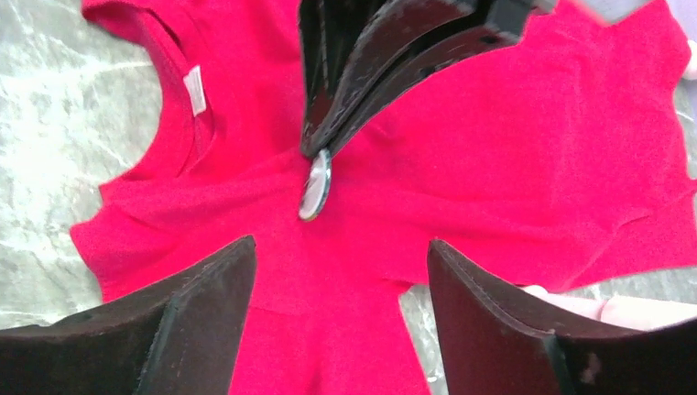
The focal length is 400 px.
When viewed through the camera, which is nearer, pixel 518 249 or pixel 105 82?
pixel 105 82

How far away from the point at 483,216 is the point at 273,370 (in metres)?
0.20

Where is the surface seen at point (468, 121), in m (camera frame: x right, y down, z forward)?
(0.106, -0.067, 0.351)

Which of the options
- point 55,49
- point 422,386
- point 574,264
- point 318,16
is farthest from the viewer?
point 574,264

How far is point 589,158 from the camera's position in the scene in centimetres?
39.7

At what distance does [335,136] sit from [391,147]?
0.12 metres

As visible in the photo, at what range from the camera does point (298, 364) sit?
0.27m

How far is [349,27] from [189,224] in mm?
141

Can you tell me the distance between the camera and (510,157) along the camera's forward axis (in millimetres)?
352

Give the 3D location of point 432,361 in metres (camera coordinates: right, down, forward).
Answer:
(0.068, 0.132, 0.318)

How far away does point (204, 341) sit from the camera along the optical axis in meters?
0.10

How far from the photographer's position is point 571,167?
1.242ft

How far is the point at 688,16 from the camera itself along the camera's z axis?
0.49 m

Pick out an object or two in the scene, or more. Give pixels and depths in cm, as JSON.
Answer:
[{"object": "white neck label", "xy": [195, 90], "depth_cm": 24.4}, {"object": "brooch", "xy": [314, 184], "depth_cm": 20.8}]

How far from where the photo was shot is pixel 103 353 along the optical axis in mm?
63

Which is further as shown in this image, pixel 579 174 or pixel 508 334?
pixel 579 174

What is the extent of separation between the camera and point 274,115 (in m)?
0.29

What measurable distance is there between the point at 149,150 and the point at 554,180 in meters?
0.33
